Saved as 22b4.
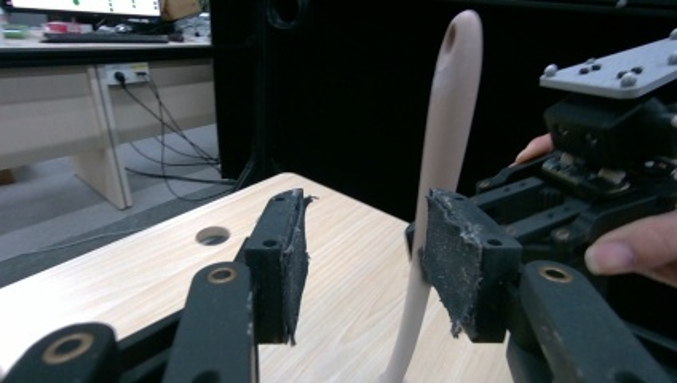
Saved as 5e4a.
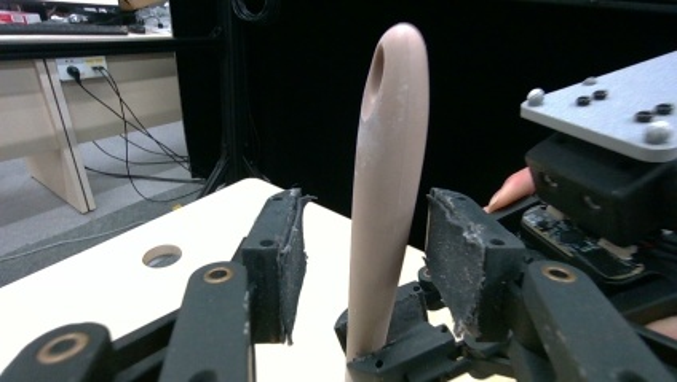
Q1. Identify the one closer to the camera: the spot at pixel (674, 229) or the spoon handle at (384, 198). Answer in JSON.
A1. {"answer": "spoon handle at (384, 198)"}

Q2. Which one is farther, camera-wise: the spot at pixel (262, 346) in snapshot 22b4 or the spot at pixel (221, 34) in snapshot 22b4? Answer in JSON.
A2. {"answer": "spot at pixel (221, 34) in snapshot 22b4"}

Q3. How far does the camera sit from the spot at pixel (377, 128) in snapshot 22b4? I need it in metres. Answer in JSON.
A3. {"answer_m": 1.24}

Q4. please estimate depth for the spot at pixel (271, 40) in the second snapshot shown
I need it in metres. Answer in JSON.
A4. {"answer_m": 1.24}

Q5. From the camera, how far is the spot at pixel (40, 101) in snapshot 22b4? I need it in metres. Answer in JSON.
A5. {"answer_m": 1.23}

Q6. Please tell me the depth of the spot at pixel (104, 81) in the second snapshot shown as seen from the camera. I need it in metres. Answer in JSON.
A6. {"answer_m": 1.36}

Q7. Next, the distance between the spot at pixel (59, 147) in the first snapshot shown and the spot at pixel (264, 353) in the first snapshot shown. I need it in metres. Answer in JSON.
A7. {"answer_m": 1.43}

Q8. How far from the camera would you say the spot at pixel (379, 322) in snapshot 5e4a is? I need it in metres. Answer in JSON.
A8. {"answer_m": 0.10}

